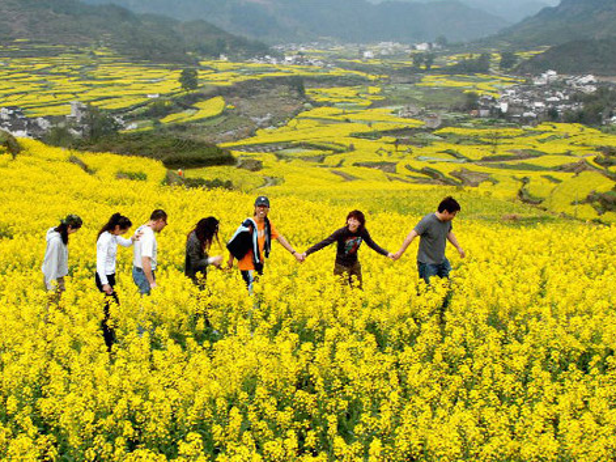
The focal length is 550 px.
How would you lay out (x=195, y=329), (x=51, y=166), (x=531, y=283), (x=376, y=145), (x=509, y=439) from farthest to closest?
1. (x=376, y=145)
2. (x=51, y=166)
3. (x=531, y=283)
4. (x=195, y=329)
5. (x=509, y=439)

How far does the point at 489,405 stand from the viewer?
22.3 feet

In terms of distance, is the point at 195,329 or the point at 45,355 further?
the point at 195,329

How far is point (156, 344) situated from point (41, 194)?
48.4 feet

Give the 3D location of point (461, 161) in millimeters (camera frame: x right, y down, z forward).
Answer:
(16793, -7628, 61150)

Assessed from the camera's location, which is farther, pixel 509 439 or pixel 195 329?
pixel 195 329

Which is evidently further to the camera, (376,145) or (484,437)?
(376,145)

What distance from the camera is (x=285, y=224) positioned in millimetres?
17579

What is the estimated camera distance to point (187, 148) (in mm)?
37201

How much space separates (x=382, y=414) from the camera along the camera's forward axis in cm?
610

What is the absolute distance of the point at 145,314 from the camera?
334 inches

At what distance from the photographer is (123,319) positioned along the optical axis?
27.4 ft

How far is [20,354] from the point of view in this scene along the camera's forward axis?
747cm

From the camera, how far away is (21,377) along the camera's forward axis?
6.52 m

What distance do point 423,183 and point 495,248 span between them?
33.8 m

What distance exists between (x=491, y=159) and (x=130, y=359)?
5982cm

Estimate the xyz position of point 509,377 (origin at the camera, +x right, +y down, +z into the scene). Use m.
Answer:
(2.45, 1.78, 6.80)

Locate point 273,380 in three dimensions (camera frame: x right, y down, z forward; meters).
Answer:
(-0.42, 1.85, 6.78)

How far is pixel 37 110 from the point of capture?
78.1m

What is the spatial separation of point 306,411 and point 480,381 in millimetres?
2330

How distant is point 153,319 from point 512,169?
169 feet

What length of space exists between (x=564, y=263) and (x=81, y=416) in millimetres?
11474

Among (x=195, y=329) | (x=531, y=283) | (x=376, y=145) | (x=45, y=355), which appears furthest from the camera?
(x=376, y=145)
